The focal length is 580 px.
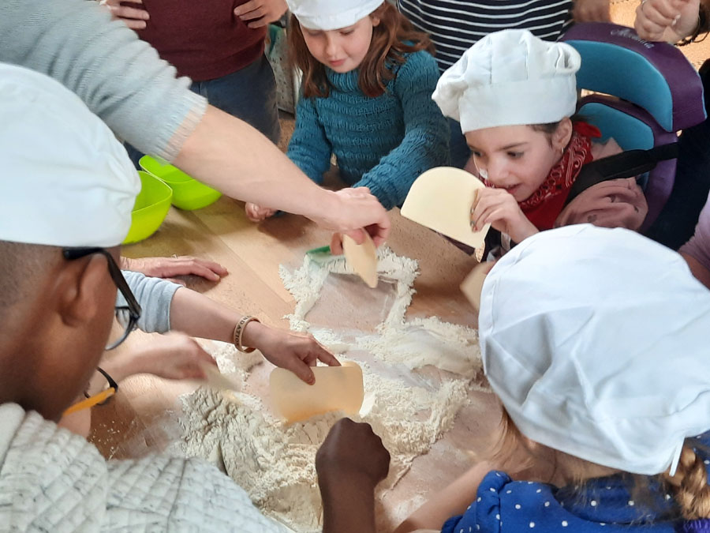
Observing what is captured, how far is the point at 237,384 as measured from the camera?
0.98m

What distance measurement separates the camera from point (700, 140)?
114 cm

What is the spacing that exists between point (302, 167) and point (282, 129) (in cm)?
94

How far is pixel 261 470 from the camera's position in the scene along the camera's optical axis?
2.72 feet

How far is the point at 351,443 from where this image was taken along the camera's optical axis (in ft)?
2.60

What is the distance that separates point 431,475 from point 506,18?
1099mm

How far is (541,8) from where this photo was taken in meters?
1.39

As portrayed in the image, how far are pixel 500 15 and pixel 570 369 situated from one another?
1.12 m

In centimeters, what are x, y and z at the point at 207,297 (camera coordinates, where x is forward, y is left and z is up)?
(109, 28, -6)

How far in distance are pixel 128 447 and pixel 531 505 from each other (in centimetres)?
59

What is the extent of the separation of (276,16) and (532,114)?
764 mm

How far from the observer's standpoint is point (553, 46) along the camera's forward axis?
1064 mm

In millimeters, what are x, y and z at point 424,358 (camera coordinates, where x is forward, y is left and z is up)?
(979, -117, -156)

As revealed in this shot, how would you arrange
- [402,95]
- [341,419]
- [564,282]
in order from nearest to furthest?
[564,282], [341,419], [402,95]

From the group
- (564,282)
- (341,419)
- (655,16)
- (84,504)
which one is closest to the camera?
(84,504)

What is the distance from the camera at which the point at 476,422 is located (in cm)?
87

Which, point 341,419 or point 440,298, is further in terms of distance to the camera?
point 440,298

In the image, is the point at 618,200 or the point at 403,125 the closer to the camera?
the point at 618,200

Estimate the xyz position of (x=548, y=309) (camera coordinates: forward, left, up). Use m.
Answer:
(0.54, -0.18, -0.04)

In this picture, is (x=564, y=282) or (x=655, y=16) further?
(x=655, y=16)

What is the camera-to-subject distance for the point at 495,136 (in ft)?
3.66

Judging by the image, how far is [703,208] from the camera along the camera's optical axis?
1095mm

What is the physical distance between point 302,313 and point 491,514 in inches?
22.0
